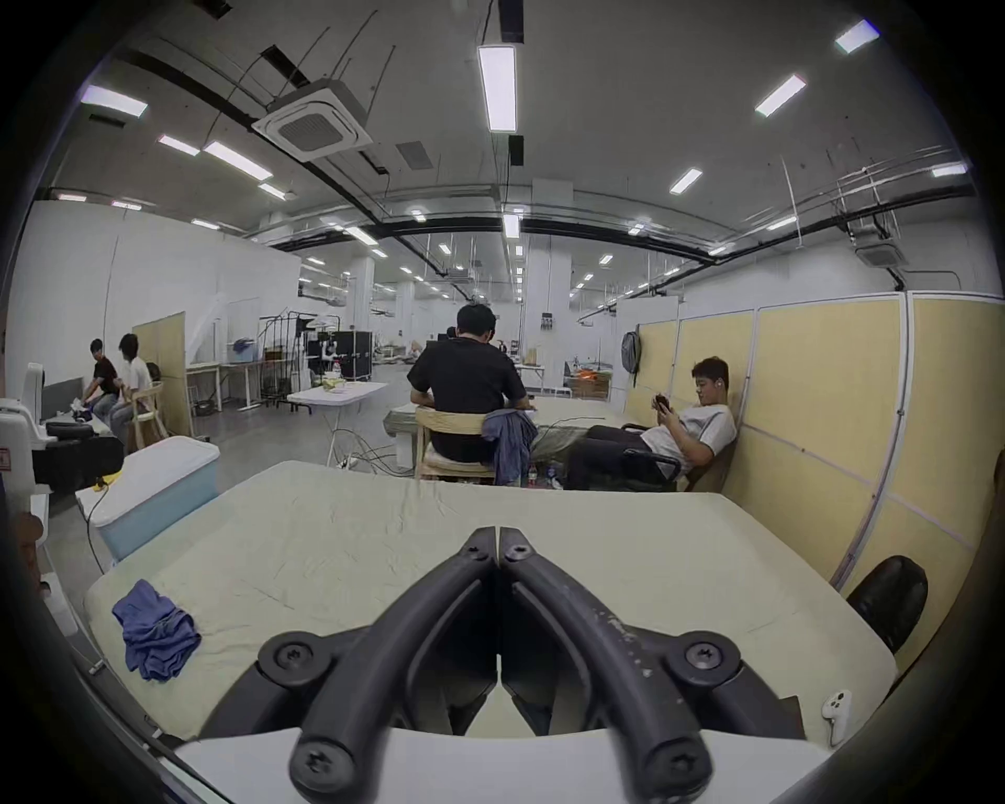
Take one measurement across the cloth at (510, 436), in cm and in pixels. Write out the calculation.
Actual span ~ 33.3 cm
Edges: (503, 409), (521, 477)
Span in pixels = sqrt((521 - 503)**2 + (477 - 409)**2) = 70 px
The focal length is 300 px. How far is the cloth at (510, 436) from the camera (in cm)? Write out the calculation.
Depth = focal length * actual span / span in pixels = 300 * 33.3 / 70 = 142.7 cm
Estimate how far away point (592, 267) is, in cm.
718.6
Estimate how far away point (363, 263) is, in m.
6.689
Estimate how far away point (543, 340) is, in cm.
651.3
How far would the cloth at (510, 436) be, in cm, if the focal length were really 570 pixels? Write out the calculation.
Depth = focal length * actual span / span in pixels = 570 * 33.3 / 70 = 271.2 cm
